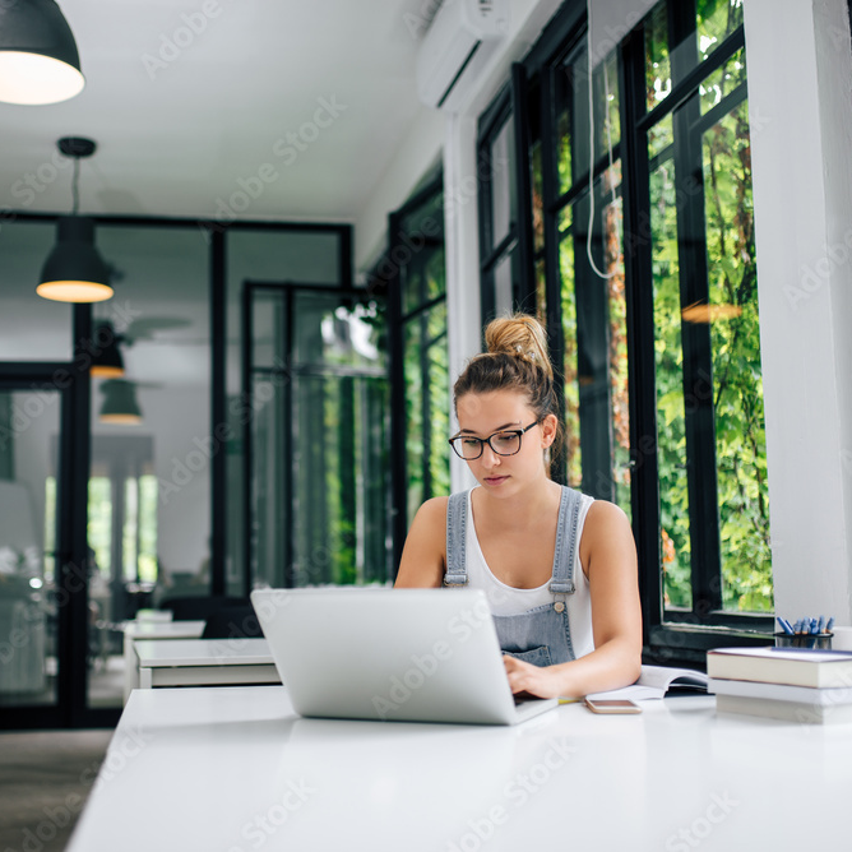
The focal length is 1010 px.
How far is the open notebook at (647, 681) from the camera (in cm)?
142.3
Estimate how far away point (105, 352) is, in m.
6.246
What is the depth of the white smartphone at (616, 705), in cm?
128.3
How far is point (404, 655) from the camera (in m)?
1.120
